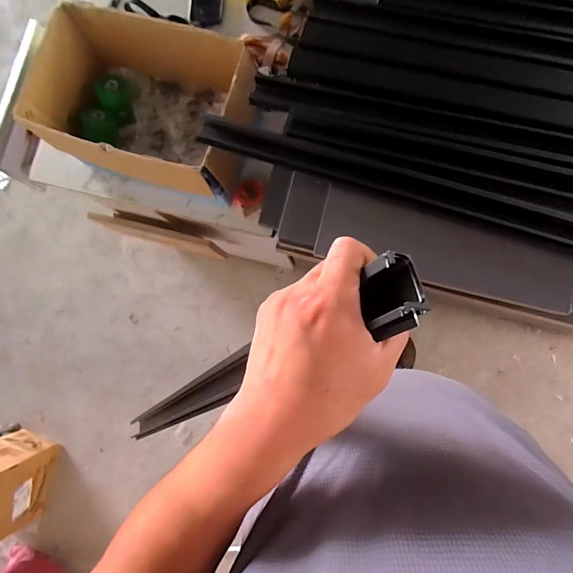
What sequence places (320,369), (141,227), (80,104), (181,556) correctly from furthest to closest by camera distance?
(141,227)
(80,104)
(181,556)
(320,369)

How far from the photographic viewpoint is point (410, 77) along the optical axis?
54.6 centimetres

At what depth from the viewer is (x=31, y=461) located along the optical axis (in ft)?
4.34

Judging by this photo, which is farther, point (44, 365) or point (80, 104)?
point (44, 365)

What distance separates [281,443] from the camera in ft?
0.73

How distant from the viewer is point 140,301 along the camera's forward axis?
1480 millimetres

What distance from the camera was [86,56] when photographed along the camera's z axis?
71.7 centimetres

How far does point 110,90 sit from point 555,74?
2.495 ft

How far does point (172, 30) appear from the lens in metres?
0.63

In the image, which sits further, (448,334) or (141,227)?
(448,334)

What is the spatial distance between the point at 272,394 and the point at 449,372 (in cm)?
137.6

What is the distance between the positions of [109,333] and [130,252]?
344 millimetres

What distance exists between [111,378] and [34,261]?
62.8 centimetres

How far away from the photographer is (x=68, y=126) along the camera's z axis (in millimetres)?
699

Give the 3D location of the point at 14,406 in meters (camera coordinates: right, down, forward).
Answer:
(-1.100, 0.486, 1.449)

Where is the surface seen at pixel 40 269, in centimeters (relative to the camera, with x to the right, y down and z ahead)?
(-106.8, -7.1, 155.6)

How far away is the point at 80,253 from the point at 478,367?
5.472 ft

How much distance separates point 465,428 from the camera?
0.961 ft

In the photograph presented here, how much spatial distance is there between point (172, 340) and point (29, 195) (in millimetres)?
921

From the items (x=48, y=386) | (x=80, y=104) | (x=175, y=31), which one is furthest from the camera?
(x=48, y=386)

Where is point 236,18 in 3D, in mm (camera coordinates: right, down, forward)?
(-108, -586, 791)

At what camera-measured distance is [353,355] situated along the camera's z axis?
8.22 inches
